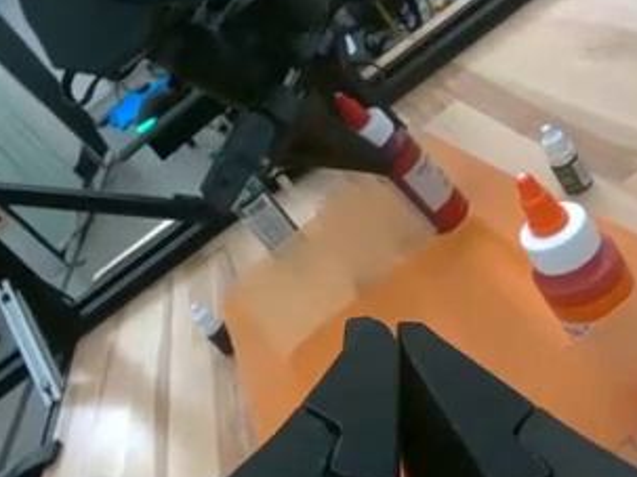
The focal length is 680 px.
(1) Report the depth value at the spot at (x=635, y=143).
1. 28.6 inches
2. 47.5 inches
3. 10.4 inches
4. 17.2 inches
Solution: 4.
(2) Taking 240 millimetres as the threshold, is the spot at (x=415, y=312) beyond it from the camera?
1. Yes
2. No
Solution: 1.
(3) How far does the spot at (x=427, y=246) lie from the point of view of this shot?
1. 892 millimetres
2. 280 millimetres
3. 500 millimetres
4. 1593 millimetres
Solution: 3.
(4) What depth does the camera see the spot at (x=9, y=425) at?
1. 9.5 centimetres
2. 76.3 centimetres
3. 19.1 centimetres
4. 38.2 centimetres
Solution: 2.
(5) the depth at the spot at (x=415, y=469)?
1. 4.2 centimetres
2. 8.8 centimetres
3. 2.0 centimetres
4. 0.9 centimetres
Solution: 2.
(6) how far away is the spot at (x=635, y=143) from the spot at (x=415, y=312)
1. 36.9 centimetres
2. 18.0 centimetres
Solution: 2.
